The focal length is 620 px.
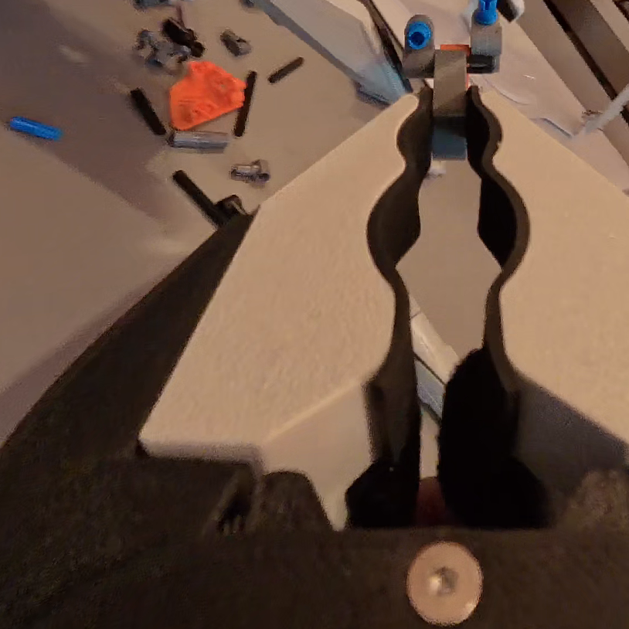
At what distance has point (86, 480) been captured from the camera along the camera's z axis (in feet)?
0.24

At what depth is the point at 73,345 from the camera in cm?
22.8

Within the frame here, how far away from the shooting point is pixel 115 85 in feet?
0.92

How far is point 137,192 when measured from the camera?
0.859 feet
